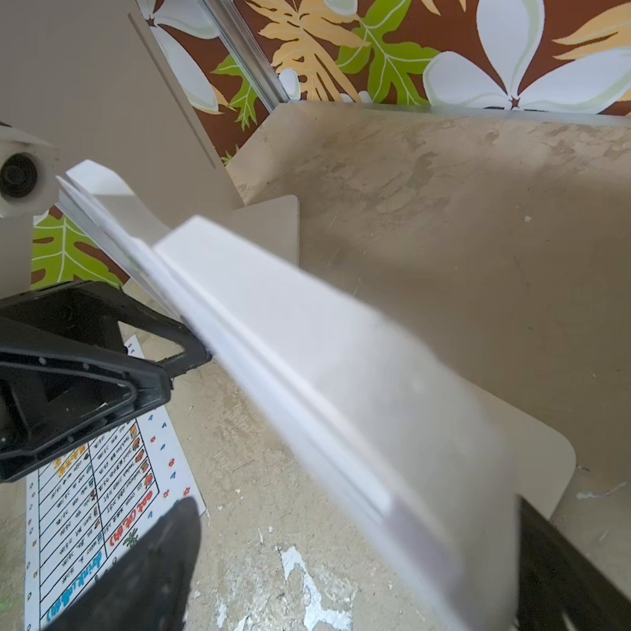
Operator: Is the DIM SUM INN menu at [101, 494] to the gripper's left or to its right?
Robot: left
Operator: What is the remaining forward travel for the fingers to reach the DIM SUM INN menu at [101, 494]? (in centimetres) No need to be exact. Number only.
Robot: 19
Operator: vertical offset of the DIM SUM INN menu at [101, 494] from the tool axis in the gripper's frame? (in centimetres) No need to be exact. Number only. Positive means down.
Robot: 24
